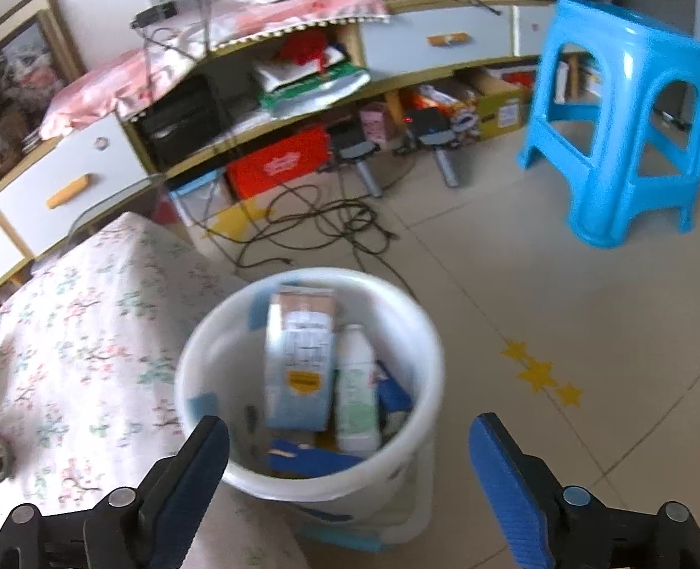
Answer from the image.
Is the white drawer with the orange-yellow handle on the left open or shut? Shut
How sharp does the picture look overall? The image is rather soft and slightly blurry, so small printed text can't be read clearly.
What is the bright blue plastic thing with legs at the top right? A plastic stool
Tell me the distance from the viewpoint to the round white plastic bucket at pixel (207, 346). I need it in cm. Round it. 25 cm
Work out how far the round white plastic bucket at pixel (207, 346) is from point (452, 383). I need it in cm. Round it. 36 cm
Could you estimate how far point (168, 88) is from the camera, in cm? Round it. 53 cm
What distance is there between point (222, 297) and point (412, 562), in cm? Round it. 42 cm
